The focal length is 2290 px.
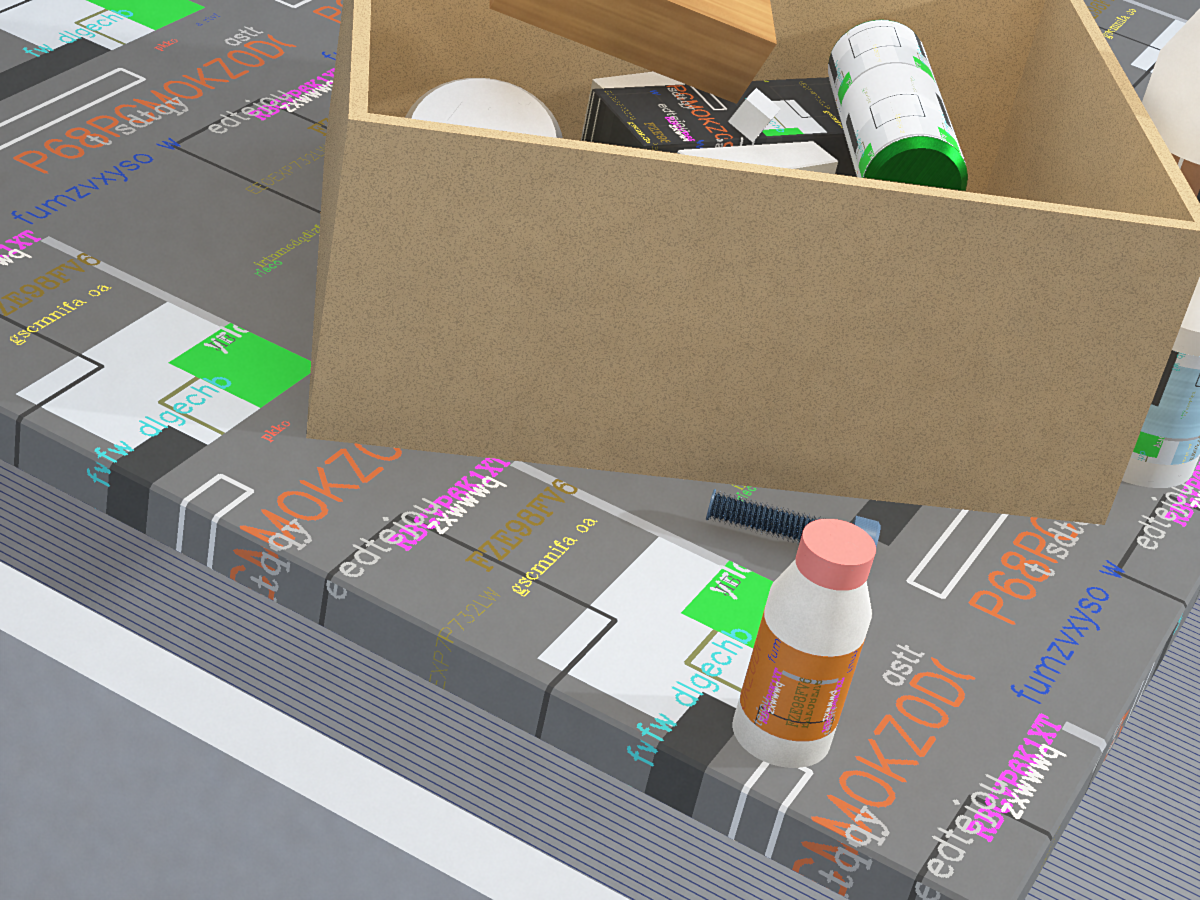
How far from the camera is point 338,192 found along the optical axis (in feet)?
3.326

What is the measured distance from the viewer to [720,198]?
1.025 metres

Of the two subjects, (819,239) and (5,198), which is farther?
(5,198)

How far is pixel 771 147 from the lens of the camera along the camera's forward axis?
3.953 ft

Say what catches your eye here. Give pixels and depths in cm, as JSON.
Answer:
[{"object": "can", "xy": [894, 108], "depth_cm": 114.9}, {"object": "bottle", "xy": [807, 647], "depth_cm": 91.9}]

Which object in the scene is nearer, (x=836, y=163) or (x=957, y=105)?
(x=836, y=163)

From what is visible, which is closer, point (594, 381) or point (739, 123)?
point (594, 381)

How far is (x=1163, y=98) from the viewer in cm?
116.2

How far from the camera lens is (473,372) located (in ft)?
3.510

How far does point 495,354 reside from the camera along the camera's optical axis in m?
1.065

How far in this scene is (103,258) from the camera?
1182mm

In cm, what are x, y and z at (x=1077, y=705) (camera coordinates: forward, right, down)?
(102.5, 21.4, 11.4)

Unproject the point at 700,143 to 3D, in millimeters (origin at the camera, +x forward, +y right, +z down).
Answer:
(1186, 52, -159)

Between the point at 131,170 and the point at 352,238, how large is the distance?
28.6 centimetres

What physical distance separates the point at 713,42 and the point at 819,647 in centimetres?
40.8

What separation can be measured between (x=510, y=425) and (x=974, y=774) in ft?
0.908

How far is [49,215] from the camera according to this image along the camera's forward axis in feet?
3.961

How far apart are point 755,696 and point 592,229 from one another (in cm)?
22.8
